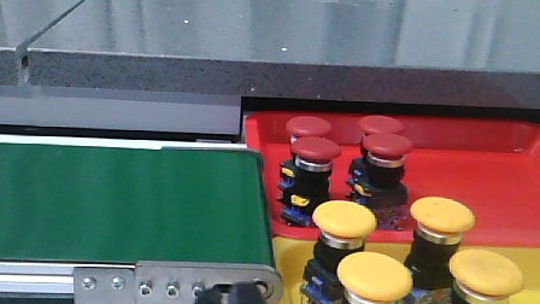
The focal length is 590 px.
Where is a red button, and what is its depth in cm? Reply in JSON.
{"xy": [315, 148], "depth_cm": 45.2}
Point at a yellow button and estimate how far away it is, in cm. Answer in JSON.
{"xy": [374, 275], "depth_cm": 31.3}
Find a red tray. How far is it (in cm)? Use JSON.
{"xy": [534, 191], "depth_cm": 56.9}
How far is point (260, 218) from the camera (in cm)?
37.3
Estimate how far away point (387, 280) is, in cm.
30.9
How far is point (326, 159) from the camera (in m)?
0.448
